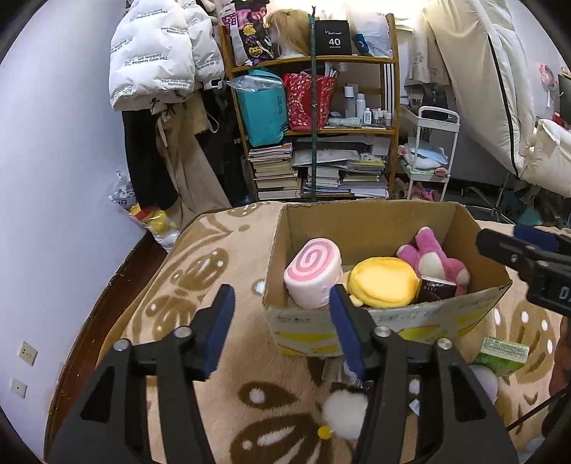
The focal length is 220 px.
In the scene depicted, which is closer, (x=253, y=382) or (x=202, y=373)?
(x=202, y=373)

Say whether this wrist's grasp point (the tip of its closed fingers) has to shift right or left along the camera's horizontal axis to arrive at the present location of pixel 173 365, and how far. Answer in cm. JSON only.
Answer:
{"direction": "left", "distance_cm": 3.5}

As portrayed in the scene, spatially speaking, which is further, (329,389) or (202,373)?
(329,389)

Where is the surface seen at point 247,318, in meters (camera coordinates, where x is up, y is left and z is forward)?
(-0.112, 0.046, 0.270)

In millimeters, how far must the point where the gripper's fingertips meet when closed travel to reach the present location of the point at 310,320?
45

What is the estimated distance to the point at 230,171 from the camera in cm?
108.0

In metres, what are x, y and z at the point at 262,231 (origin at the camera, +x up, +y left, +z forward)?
(0.002, 0.037, 0.410)

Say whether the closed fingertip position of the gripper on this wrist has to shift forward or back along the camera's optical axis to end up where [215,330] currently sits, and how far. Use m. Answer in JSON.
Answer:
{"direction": "back", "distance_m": 0.051}

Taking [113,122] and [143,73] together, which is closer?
[143,73]

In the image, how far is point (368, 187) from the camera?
1.004m

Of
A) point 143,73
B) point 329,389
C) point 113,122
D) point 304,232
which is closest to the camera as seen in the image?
point 329,389

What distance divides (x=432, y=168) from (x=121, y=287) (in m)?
1.546

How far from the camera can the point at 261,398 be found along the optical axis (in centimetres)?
18.8

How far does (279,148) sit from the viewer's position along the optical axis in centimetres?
90.4

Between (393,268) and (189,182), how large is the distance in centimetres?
94.2

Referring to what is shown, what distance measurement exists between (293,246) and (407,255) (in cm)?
15.7

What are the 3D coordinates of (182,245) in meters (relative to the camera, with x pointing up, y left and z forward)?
(-0.026, 0.217, 0.442)

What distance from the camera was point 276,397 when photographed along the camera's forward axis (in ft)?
0.619

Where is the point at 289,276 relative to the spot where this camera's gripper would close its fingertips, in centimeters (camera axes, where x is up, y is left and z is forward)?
(-1.4, -0.8, 11.6)

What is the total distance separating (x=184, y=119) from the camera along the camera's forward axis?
2.547 feet

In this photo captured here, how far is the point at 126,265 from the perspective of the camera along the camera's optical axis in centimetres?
93.4

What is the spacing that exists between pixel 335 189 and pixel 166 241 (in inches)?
34.85

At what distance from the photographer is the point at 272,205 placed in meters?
0.482

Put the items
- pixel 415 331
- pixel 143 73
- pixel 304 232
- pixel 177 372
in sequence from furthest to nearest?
pixel 143 73, pixel 304 232, pixel 415 331, pixel 177 372

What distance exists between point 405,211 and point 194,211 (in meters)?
0.984

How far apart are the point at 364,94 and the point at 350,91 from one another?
169 millimetres

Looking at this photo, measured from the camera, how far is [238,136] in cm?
95.0
